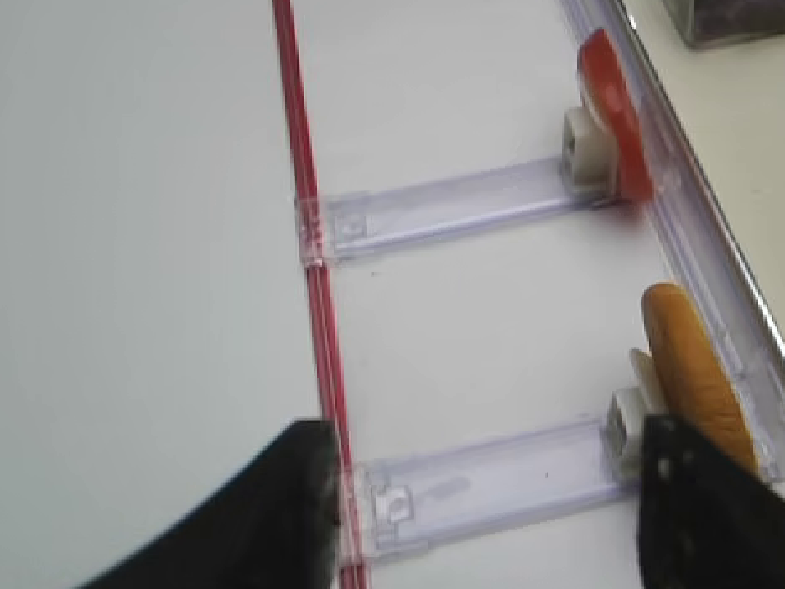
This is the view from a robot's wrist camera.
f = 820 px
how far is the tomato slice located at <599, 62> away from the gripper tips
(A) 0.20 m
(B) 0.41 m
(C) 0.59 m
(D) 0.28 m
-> (D) 0.28 m
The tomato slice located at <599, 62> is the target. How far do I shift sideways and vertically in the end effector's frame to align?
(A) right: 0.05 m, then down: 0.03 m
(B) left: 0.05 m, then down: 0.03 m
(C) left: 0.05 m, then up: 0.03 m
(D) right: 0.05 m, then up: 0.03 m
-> (D) right: 0.05 m, then up: 0.03 m
